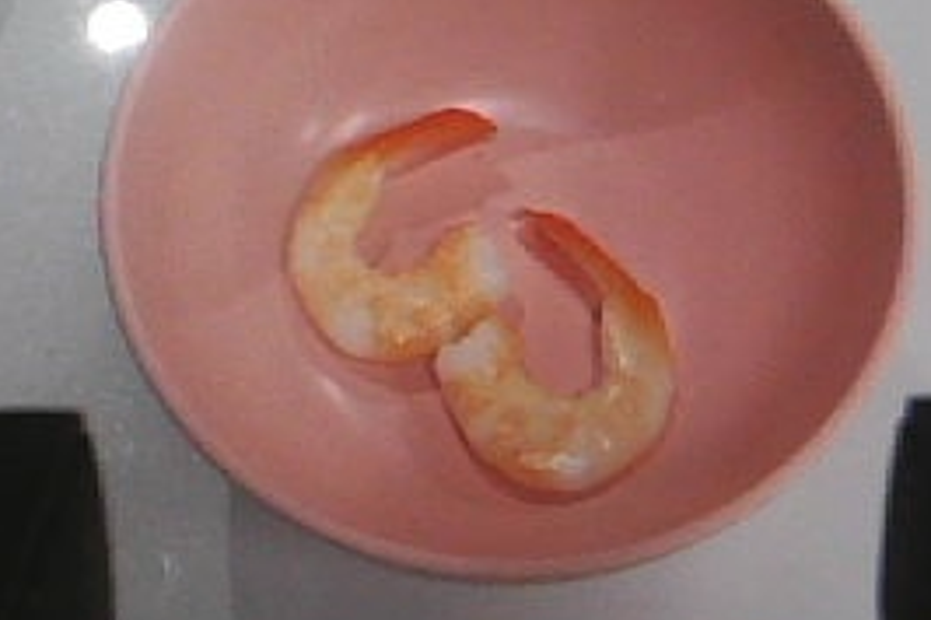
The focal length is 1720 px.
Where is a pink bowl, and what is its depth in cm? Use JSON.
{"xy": [691, 103], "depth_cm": 33.3}
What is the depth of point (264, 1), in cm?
31.6
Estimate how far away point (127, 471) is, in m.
0.32
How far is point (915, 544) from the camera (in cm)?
10.6
